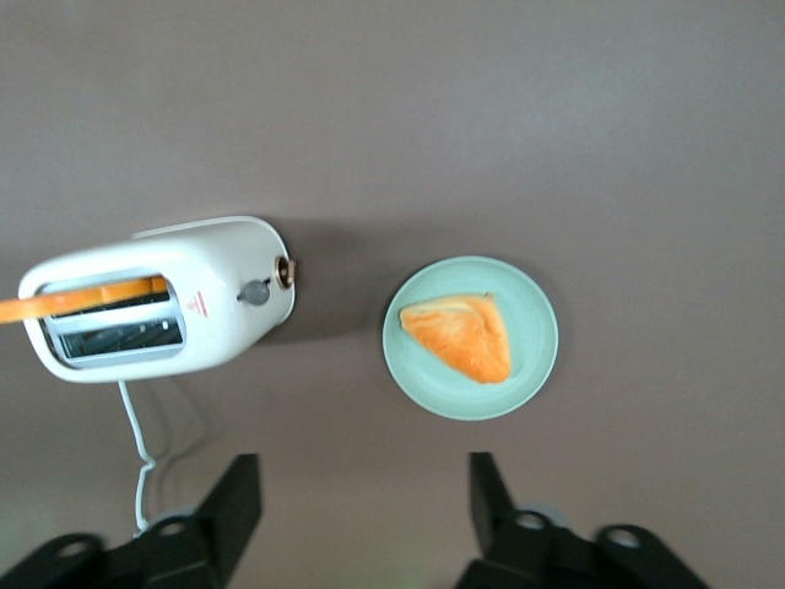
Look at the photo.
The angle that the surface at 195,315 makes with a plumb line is 86°.
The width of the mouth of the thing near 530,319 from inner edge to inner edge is 190 millimetres.
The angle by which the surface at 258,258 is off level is 90°.
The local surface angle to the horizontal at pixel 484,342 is 39°.
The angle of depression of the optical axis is 73°.
